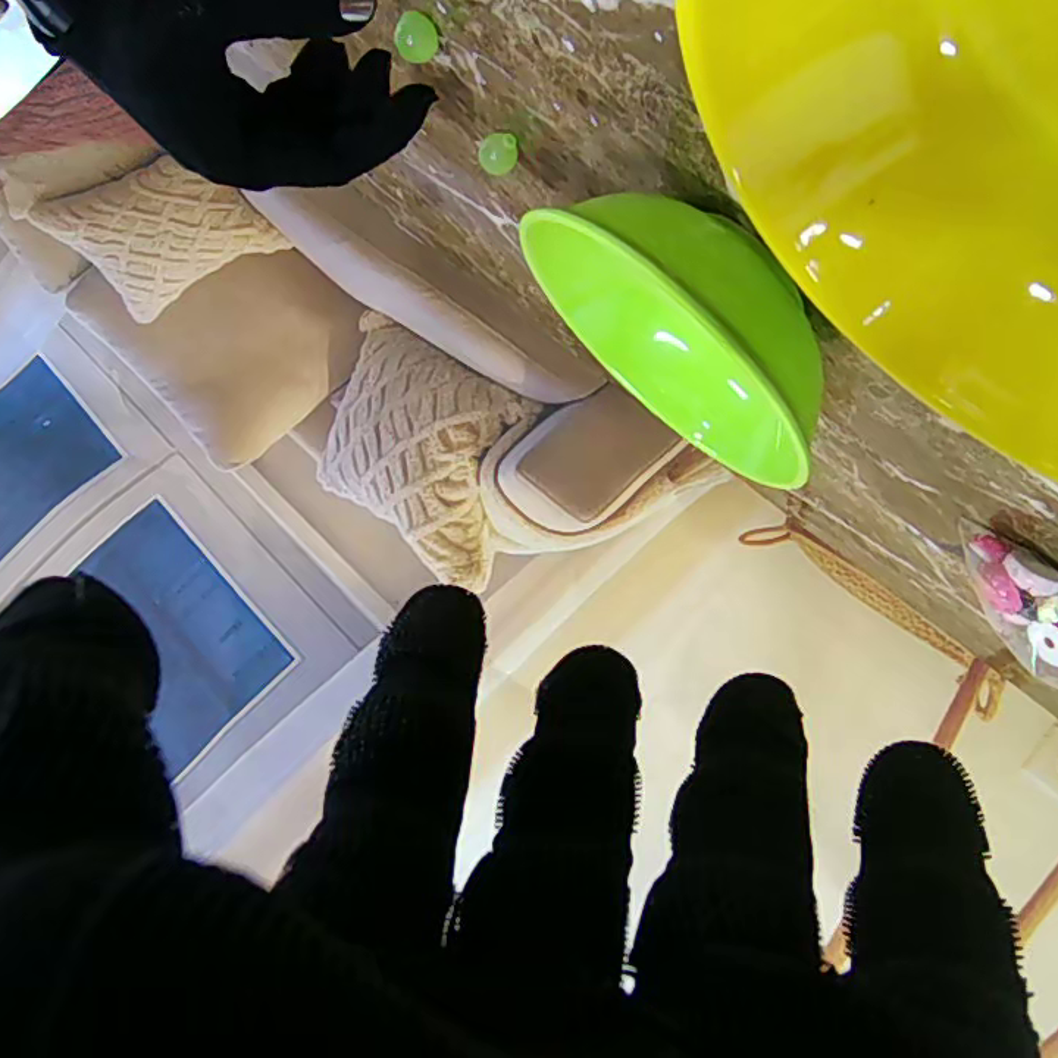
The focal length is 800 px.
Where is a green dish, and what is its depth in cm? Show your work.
Position in the image: (675, 296)
Edge pixels: (580, 204), (811, 435)
Span in the image = √((811 - 580)² + (435 - 204)²) = 327 px
Actual span ≈ 10.8 cm
Distance = focal length × actual span / span in the image = 800 × 10.8 / 327 = 26.4 cm
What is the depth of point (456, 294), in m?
0.673
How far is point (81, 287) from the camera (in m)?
0.824
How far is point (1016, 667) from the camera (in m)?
0.467
